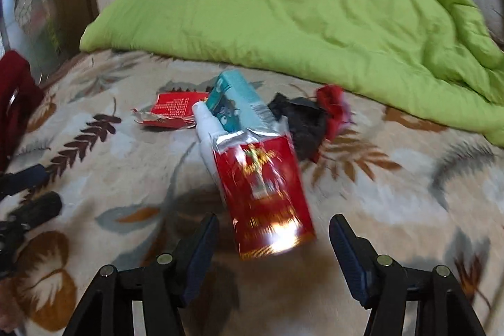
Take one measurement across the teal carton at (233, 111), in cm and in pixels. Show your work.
Real size ≈ 3.7 cm
Edge pixels: (220, 122), (256, 93)
Size in the image = √((256 − 220)² + (122 − 93)²) = 46 px
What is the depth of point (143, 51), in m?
0.340
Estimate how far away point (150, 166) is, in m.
0.175
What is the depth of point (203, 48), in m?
0.305
